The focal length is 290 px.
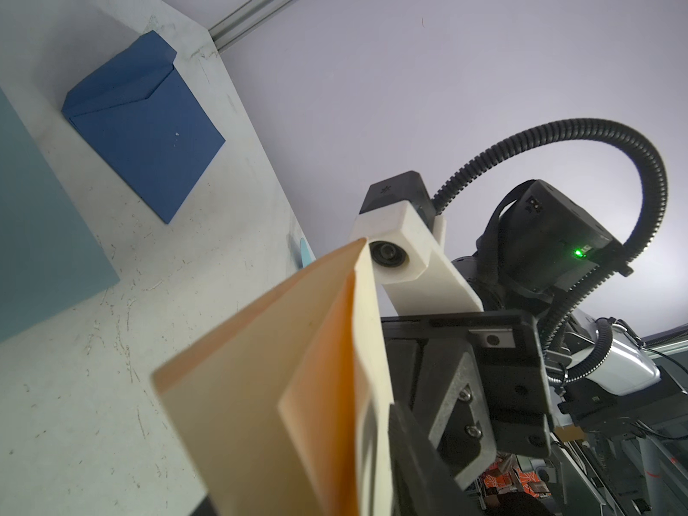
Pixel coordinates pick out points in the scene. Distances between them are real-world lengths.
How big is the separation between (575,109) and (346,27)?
0.492m

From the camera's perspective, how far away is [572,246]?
0.183 m

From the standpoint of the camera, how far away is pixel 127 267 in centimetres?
23.5

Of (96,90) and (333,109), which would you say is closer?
(96,90)

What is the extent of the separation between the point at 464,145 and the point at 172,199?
0.579 m

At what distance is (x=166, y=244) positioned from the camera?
11.09 inches

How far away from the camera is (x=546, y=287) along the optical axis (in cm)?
20.0

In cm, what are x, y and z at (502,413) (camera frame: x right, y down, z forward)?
(8.5, 7.8, 15.8)

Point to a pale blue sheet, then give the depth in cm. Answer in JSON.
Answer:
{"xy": [1, 178], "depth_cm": 17.4}

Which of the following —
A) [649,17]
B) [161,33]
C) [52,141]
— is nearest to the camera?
[52,141]

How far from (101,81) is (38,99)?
0.064 meters

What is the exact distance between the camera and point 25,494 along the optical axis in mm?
144

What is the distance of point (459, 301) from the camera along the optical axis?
160mm

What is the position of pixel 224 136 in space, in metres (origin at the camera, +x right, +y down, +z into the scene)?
(-0.194, -0.184, 0.465)

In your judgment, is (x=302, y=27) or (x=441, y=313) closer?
(x=441, y=313)

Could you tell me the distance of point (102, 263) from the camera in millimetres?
216

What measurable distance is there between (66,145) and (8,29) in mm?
85

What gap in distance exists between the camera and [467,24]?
0.564 meters
